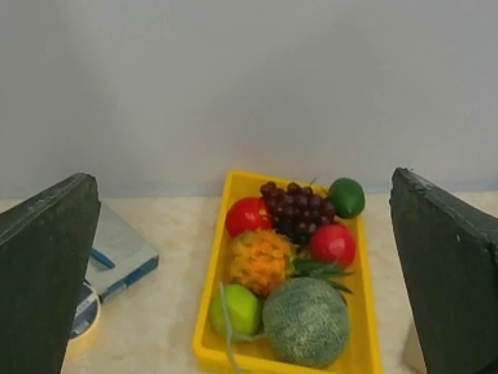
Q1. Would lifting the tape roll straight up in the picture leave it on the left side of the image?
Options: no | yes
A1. yes

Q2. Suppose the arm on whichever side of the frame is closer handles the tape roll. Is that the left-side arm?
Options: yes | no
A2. yes

